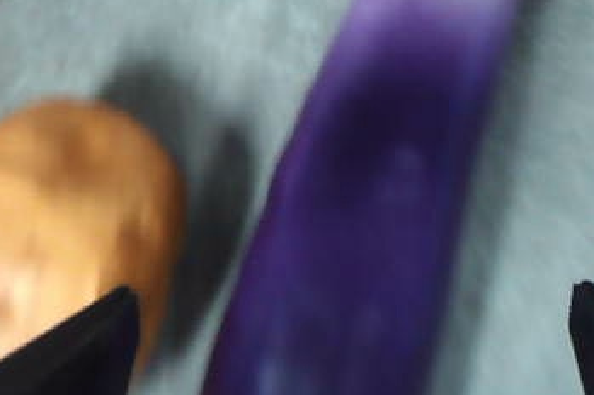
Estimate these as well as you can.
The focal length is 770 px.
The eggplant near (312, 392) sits 1.3 inches from the gripper's fingertips.
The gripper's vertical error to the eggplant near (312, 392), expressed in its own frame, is 1.1 inches down.
